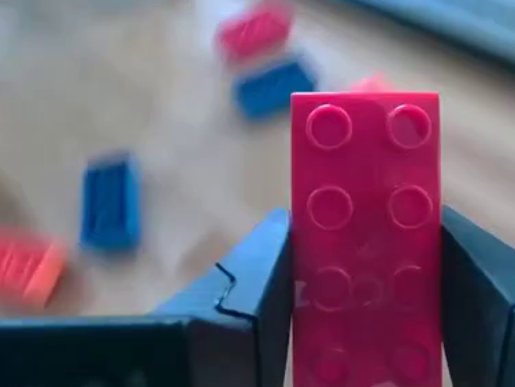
Query: real length of the blue block at (266,88)?
Result: I'd guess 6.0 centimetres.
Query: Which is further into the scene, the red block at (3,264) or the blue block at (266,88)?
Result: The blue block is the more distant one.
